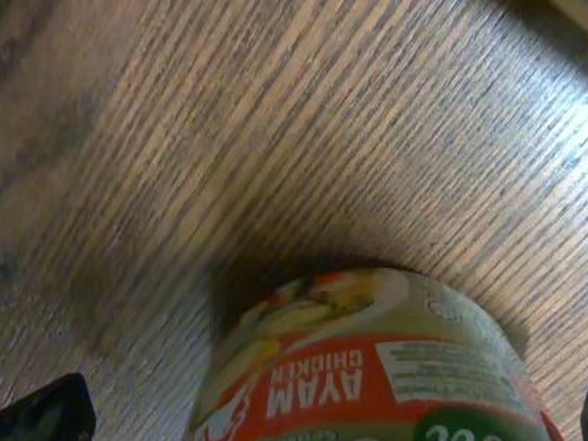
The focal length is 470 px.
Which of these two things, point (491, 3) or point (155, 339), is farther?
point (155, 339)

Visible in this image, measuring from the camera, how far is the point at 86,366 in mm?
108

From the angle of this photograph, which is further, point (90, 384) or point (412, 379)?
point (90, 384)

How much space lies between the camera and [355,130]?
0.272 feet

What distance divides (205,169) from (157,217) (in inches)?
0.54

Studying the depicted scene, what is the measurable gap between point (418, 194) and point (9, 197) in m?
0.075

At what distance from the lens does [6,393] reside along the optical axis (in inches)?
4.42

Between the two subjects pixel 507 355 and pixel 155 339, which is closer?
pixel 507 355

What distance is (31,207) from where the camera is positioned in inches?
3.63

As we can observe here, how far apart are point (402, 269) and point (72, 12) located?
7.3cm

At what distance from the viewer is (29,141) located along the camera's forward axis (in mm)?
87

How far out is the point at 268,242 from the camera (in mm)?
93

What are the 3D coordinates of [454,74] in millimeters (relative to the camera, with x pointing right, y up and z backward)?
(27, 25, -78)

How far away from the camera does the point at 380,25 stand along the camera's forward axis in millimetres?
76

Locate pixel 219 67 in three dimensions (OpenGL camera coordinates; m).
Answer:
(-0.012, 0.025, -0.080)

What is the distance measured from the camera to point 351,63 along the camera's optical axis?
0.257 feet

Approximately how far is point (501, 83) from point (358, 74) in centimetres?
2.5

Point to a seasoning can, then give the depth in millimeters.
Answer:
(376, 389), 60 millimeters
